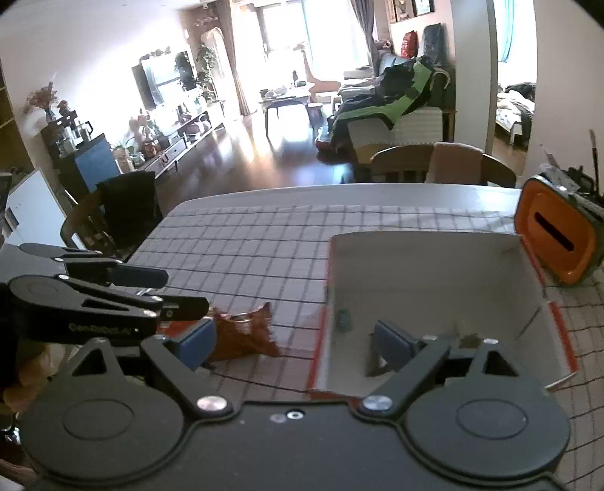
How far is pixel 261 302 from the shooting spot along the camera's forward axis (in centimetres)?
44.0

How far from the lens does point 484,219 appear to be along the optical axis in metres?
0.484

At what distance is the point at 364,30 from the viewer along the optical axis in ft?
10.453

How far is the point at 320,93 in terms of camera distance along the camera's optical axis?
397.1cm

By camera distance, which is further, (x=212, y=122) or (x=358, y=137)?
(x=212, y=122)

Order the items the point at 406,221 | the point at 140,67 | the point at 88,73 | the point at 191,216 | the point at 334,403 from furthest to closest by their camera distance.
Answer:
1. the point at 140,67
2. the point at 88,73
3. the point at 191,216
4. the point at 406,221
5. the point at 334,403

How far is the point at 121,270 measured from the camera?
20.6cm

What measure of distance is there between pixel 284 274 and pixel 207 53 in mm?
4498

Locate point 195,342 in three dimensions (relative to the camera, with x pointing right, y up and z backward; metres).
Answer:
(-0.041, -0.034, -0.105)

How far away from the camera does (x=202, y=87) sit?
3.697 metres

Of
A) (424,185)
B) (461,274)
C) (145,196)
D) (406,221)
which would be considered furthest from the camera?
(145,196)

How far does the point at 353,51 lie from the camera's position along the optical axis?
140.09 inches

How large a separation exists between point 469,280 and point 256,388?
0.339 m

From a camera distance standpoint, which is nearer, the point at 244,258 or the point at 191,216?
the point at 244,258

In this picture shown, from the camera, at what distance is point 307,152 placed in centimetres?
284.9

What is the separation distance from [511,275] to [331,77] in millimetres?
4676

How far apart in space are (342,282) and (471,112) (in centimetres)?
204.0

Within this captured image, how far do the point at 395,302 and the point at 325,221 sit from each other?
23.8cm

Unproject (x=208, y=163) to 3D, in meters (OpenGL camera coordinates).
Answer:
(-1.071, 1.136, -3.168)

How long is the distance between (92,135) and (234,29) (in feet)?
10.412

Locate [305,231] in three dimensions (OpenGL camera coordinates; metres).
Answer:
(0.018, 0.051, -0.553)

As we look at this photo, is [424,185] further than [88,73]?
No

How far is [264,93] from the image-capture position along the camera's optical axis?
3.283 metres
